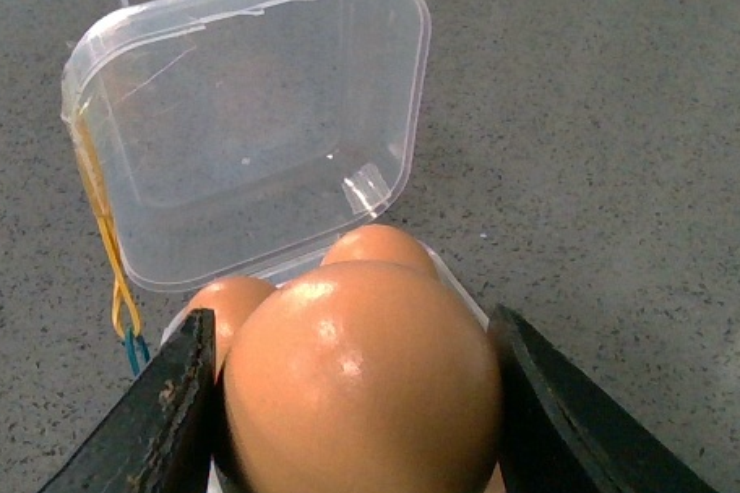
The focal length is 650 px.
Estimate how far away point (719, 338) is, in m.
0.24
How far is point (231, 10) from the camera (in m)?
0.16
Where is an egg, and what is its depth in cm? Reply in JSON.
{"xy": [362, 383], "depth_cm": 8.1}
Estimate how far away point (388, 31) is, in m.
0.19
